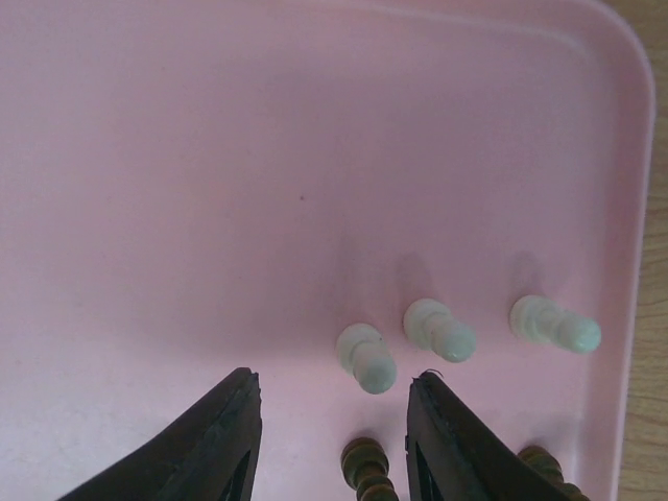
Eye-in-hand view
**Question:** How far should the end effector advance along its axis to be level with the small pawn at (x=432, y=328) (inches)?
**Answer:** 1.1

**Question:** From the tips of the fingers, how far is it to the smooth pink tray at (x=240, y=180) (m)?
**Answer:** 0.070

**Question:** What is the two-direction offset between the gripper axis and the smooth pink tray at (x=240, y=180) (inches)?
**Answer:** left: 1.2 and up: 1.4

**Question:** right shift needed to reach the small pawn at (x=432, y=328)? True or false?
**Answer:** True

